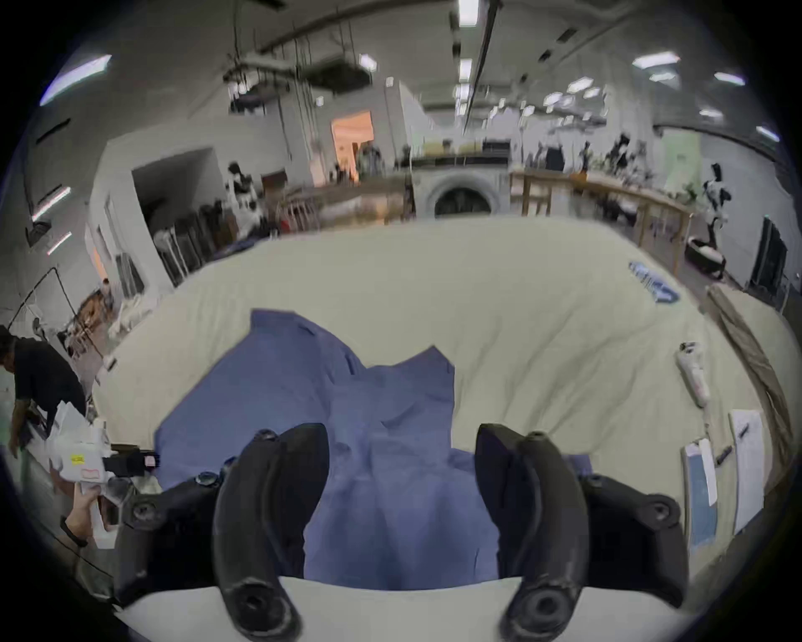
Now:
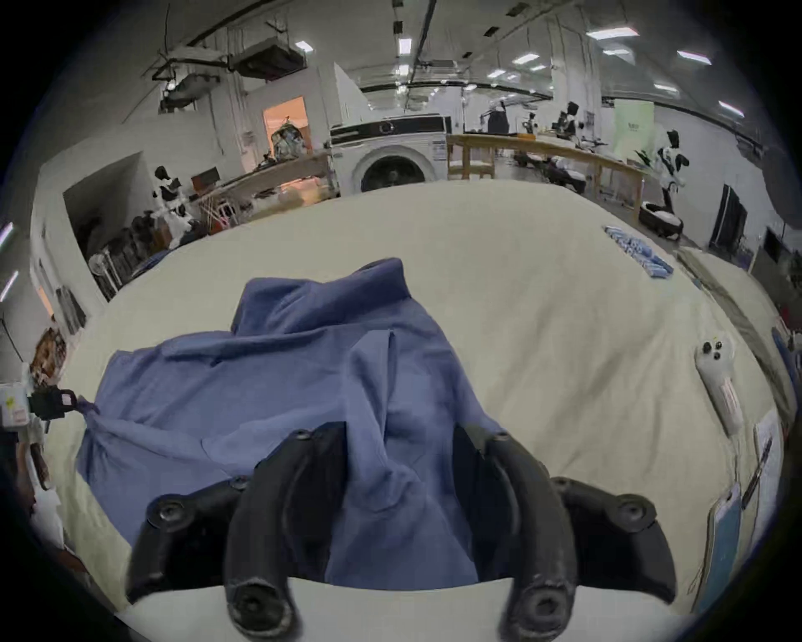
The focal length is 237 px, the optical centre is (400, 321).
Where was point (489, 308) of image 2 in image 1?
[537, 308]
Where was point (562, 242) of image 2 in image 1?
[590, 273]
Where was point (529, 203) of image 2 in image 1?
[573, 241]
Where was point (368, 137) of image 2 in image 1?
[442, 167]
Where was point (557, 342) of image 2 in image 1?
[573, 328]
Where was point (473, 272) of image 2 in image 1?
[529, 287]
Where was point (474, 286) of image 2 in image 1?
[529, 295]
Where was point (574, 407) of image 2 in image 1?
[578, 357]
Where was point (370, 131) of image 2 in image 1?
[444, 163]
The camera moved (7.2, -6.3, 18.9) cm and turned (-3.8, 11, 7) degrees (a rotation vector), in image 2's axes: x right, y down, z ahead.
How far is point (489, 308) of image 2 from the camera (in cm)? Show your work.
In image 1: (537, 308)
Lens distortion: too large to triangulate
Estimated depth: about 24.4 cm
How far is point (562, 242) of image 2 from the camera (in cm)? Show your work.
In image 1: (590, 273)
Lens distortion: too large to triangulate
Estimated depth: about 34.3 cm
